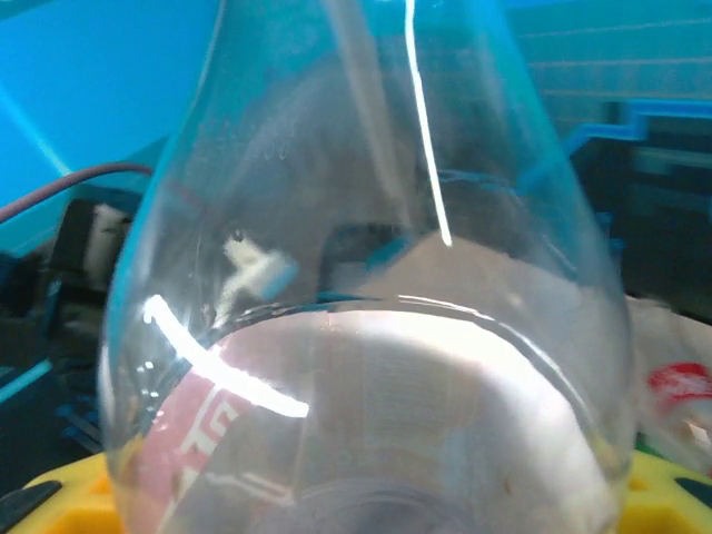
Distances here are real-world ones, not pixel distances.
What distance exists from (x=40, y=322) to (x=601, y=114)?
23.48 inches

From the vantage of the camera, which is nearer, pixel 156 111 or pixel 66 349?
pixel 66 349

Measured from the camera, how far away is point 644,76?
45.9 centimetres

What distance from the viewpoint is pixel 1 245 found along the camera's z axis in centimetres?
54.1

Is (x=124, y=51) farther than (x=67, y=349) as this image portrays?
Yes

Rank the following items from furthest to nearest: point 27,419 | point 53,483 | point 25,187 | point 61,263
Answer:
point 27,419 > point 25,187 > point 61,263 > point 53,483

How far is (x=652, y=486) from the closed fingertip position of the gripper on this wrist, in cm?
5.2

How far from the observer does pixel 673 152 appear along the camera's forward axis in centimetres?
48.2

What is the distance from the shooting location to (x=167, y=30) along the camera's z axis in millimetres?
596

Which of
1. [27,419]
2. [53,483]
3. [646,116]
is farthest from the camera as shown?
[27,419]

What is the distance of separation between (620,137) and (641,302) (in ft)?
0.821

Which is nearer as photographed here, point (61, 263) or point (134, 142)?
point (61, 263)

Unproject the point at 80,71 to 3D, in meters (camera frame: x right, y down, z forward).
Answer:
(-0.352, -0.254, 0.547)

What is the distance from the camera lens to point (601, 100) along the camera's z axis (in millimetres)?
511

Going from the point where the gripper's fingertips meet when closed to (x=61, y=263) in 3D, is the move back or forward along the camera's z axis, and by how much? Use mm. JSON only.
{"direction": "forward", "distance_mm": 181}

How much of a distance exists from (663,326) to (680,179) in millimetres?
206

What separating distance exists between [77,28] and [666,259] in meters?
0.803

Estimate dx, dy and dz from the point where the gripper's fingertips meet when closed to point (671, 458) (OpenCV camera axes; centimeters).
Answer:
(33.7, 16.8, 37.2)

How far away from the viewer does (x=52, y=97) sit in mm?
535

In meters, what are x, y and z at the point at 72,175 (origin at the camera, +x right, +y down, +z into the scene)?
(-0.203, -0.069, 0.307)

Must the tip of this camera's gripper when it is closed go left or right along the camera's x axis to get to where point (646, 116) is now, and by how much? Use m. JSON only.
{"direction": "right", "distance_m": 0.322}

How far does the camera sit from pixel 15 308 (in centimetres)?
27.6

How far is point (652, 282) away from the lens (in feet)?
1.967

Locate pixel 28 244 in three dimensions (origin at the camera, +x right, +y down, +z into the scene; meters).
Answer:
(-0.429, -0.036, 0.561)

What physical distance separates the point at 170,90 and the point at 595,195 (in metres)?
0.617

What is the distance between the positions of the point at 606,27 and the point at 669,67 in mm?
77

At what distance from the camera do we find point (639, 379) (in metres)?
0.541
